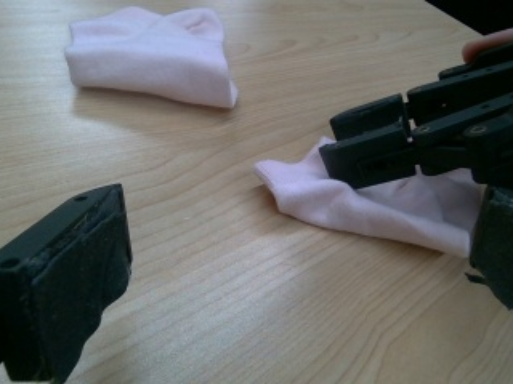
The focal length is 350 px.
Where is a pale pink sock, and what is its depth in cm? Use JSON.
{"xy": [140, 52], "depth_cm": 17.6}
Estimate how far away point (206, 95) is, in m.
0.187
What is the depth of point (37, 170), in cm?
14.4
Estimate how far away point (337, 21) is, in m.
0.354
